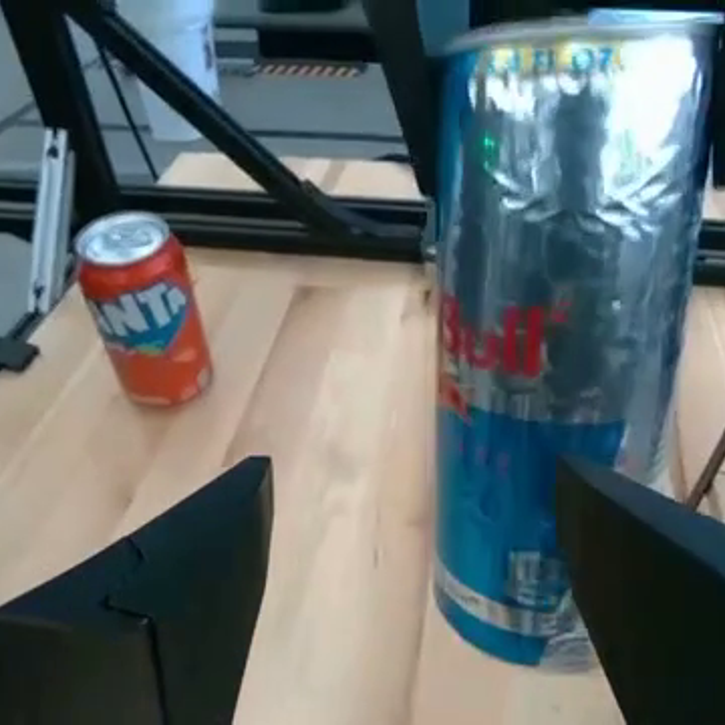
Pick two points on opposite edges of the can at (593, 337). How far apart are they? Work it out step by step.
Actual size ~ 4.9 cm
Edge pixels: (438, 321), (680, 346)
Size in pixels = sqrt((680 - 438)**2 + (346 - 321)**2) = 243 px
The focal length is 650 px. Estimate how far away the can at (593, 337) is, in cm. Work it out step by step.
Distance = focal length * actual size / size in pixels = 650 * 4.9 / 243 = 13.1 cm
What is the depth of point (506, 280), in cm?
12.4
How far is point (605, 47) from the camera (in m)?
0.11
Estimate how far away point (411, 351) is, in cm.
49.0
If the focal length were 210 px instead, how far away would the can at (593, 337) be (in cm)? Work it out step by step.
Distance = focal length * actual size / size in pixels = 210 * 4.9 / 243 = 4.2 cm
